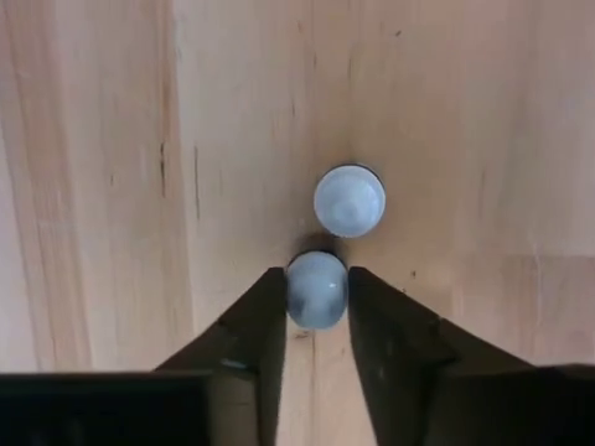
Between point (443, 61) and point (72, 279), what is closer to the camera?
point (443, 61)

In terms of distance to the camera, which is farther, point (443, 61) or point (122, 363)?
point (122, 363)

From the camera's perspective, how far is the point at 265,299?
85 mm

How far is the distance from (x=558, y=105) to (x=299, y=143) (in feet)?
0.252

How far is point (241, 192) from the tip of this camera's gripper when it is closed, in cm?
4.7

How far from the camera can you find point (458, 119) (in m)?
0.123

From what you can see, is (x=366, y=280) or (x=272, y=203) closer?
(x=366, y=280)

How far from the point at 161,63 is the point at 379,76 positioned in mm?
71

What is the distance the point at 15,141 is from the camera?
5.71 inches

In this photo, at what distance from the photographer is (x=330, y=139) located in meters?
0.129

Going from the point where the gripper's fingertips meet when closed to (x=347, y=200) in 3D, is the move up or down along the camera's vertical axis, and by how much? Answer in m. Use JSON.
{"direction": "up", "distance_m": 0.024}

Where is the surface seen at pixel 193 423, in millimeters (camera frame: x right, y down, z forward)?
(-9, 18, 35)

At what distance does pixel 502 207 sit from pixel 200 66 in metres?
0.106

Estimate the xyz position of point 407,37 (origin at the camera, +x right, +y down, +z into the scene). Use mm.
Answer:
(33, -55, 121)

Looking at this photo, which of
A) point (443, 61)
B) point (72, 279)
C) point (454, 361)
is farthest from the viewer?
point (72, 279)

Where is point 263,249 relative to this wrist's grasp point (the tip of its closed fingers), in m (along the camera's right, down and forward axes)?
(-0.019, -0.009, 0.029)

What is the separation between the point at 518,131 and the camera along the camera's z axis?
121mm

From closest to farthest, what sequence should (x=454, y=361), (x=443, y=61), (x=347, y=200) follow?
(x=454, y=361), (x=347, y=200), (x=443, y=61)

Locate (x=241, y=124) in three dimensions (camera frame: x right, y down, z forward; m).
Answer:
(-0.019, -0.032, 0.132)

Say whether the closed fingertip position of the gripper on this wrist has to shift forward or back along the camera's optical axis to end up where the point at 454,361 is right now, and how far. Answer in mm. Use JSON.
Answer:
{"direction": "back", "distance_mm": 47}

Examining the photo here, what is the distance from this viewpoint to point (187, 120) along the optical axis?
0.442 feet

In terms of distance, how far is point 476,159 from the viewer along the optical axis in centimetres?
12.4

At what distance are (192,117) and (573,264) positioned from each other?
0.130m

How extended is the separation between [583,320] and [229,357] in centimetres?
12.0

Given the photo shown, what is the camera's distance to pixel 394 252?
0.435 ft

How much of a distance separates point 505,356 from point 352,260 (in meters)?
0.072

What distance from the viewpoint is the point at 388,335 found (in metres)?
0.081
